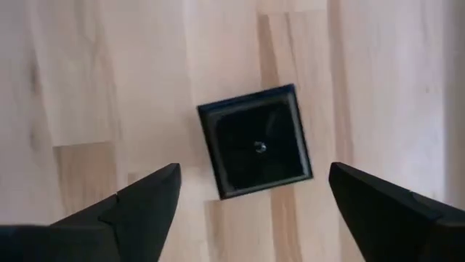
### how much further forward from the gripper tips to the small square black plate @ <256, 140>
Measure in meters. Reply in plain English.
The forward offset of the small square black plate @ <256, 140> from the gripper's fingertips along the tool axis is 0.036 m.

